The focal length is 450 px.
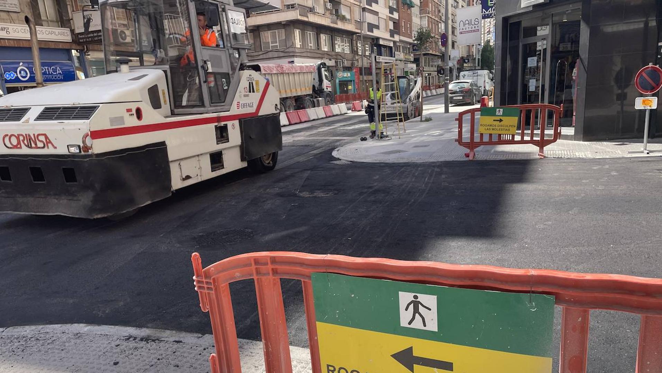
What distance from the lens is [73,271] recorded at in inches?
192

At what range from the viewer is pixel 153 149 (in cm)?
659

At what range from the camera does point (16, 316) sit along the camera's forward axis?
12.9ft

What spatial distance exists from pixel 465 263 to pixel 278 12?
40.4m

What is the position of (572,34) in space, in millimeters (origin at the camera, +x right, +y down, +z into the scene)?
(6840, -4313, 12633)

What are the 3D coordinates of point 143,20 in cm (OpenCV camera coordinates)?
(-333, -296, 792)

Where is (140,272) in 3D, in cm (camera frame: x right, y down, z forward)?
(-203, 92, 475)

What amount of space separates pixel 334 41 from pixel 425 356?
1940 inches

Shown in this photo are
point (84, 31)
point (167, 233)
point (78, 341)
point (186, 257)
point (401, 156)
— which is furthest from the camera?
point (84, 31)

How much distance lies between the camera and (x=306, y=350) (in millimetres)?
3133

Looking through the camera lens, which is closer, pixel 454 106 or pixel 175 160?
pixel 175 160

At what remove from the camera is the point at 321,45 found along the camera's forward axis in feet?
149

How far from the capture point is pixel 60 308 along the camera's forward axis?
13.3 ft

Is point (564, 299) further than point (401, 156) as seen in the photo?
No

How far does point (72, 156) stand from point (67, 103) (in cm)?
80

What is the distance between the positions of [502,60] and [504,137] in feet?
12.4

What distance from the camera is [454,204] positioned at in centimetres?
661

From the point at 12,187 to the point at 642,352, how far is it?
7321 millimetres

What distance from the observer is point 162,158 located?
6.76m

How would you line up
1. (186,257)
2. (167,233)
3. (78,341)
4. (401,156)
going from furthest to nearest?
(401,156) > (167,233) > (186,257) > (78,341)

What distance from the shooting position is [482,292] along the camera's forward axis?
1.64 metres

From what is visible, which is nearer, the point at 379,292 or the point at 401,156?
the point at 379,292

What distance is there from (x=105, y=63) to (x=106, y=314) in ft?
19.7
